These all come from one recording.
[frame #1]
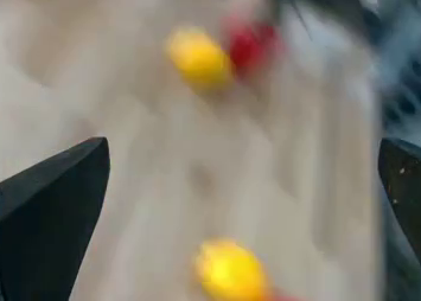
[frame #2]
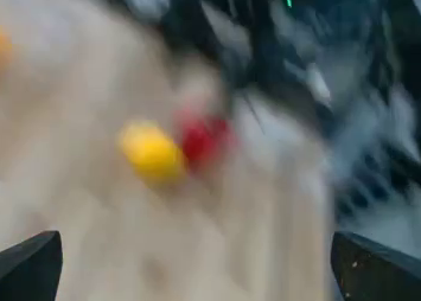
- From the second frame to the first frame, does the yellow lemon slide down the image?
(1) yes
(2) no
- (2) no
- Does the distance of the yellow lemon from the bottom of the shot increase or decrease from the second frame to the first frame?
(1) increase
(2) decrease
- (1) increase
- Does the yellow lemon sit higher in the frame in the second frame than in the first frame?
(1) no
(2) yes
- (1) no
